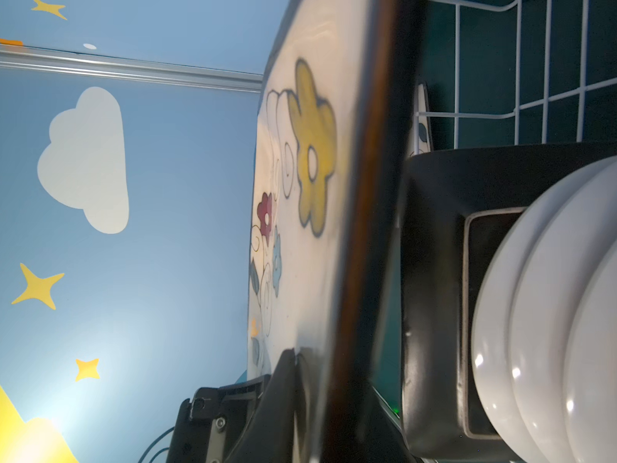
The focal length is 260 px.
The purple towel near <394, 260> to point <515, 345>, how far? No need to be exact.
not in the image
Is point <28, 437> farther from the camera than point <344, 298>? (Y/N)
Y
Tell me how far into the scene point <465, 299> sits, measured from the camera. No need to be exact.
16 cm
